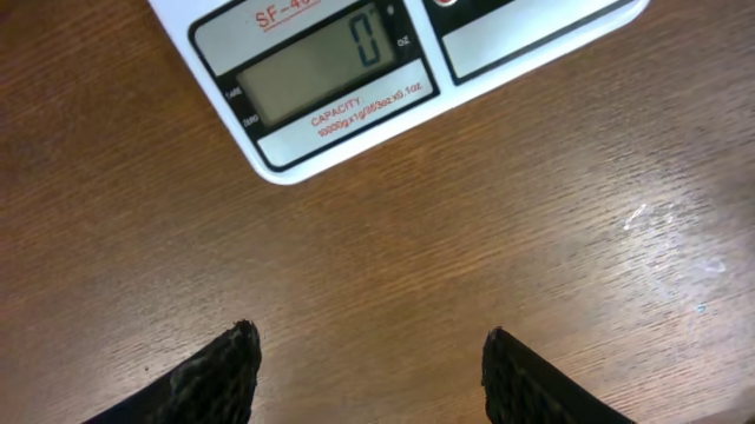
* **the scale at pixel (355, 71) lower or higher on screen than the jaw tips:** higher
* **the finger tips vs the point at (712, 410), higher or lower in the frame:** higher
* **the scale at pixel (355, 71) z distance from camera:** 13 centimeters
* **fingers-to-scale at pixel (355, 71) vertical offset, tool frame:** up by 6 centimeters
